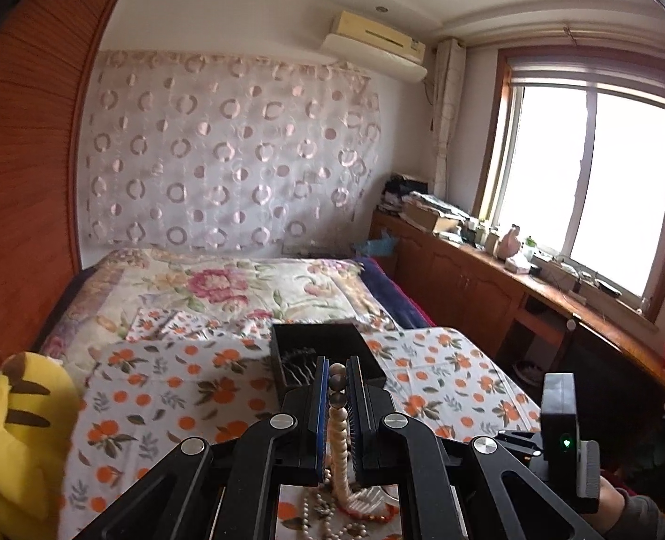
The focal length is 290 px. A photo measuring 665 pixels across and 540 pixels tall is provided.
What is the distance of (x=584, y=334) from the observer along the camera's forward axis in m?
0.55

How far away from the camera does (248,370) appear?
374 millimetres

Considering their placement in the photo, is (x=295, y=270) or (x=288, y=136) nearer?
(x=295, y=270)

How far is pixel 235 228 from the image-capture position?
6.779 feet

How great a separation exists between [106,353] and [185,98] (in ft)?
6.32

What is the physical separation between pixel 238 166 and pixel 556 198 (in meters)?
2.19

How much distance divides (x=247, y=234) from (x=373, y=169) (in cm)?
114.7

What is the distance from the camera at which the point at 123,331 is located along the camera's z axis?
0.70m

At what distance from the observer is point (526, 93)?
151.2 cm

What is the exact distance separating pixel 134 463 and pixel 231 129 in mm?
2043

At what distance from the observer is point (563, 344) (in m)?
0.62

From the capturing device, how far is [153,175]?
1665mm

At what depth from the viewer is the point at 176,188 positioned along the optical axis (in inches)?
69.87

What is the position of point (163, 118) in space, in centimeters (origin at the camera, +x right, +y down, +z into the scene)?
(-116.0, -107.3, 154.0)

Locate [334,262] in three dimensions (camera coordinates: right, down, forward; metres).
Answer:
(0.011, -0.040, 1.629)

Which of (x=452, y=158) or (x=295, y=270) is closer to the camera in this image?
(x=295, y=270)

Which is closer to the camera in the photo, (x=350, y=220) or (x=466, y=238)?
(x=466, y=238)
